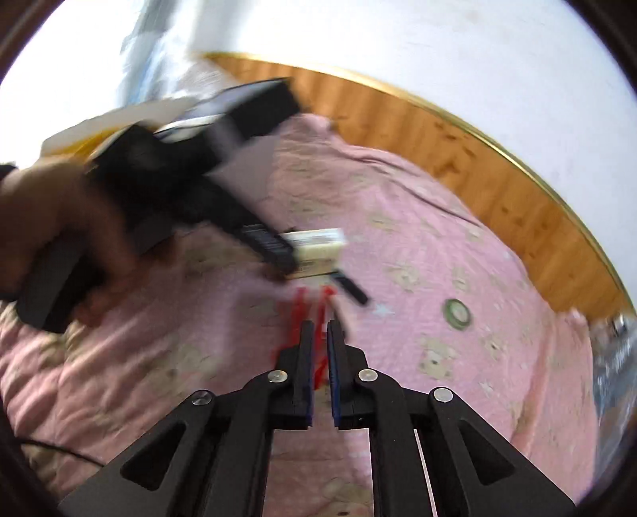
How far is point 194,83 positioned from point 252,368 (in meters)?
0.89

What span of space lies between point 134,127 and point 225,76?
844 mm

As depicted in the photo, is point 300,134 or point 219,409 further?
point 300,134

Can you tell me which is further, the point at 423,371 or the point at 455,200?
the point at 455,200

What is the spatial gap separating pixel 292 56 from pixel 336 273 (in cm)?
67.6

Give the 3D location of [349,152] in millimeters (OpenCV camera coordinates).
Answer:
(71, -228, 464)

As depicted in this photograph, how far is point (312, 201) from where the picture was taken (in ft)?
1.12

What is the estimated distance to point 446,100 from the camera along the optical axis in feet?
1.30

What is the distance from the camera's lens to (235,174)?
26.4 cm

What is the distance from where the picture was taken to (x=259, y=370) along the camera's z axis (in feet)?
0.57

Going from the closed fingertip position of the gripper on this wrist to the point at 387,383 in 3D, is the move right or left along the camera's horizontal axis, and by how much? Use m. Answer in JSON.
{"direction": "right", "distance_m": 0.023}

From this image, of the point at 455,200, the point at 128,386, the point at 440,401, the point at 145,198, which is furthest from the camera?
the point at 455,200

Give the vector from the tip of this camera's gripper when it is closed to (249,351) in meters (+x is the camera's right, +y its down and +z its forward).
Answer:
(-0.054, 0.034, 0.055)

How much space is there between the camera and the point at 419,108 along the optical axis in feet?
1.46

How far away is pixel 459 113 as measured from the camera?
39.7 cm

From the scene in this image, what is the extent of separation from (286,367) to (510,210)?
604mm

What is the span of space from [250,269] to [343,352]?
16.5 centimetres

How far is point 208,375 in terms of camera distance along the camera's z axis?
164mm

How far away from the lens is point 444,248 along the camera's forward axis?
31.3 cm

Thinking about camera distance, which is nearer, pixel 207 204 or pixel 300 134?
pixel 207 204

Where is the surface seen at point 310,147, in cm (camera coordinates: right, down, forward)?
(-0.9, -23.4, 45.9)

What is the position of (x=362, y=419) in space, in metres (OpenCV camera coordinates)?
(0.015, 0.049, 0.065)

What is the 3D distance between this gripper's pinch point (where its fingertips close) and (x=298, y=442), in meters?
0.09

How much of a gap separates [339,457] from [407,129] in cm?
61.6

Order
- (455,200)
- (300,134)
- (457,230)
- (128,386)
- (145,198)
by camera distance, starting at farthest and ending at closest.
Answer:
1. (300,134)
2. (455,200)
3. (457,230)
4. (128,386)
5. (145,198)

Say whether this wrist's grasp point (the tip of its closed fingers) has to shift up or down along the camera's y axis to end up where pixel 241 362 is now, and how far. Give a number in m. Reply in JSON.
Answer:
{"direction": "down", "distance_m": 0.042}

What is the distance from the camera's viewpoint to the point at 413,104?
1.469ft
